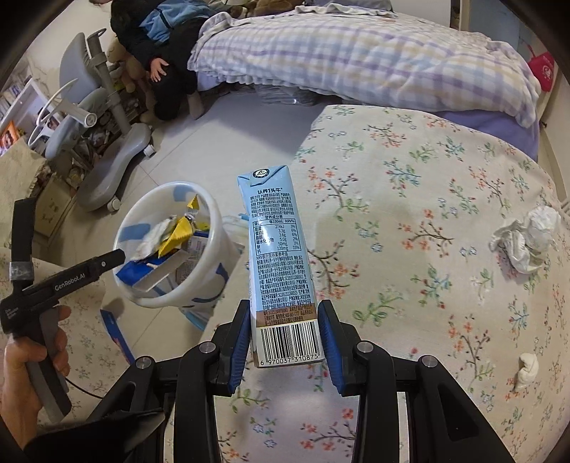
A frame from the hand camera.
Distance from the spot at 301,84 to the spot at 283,247, in centimeters? 54.2 centimeters
How far away does the spot at 301,84 sit from the point where this was shot, in centimeters? 44.9 centimeters
Relative to the camera, is the spot at 159,348 nearer than the spot at 307,323? Reply YES or NO. NO
Roughly how far is the spot at 262,78 from the spot at 307,323 in the actual scene, in centimeters? 71.2 centimeters
Estimate the true distance between the spot at 187,368 and the spot at 159,348. (Unit: centimeters) 59.9 centimeters
Taking the spot at 187,368 as the closer one, how much farther is the spot at 464,175, in centimeters? 13.3 centimeters
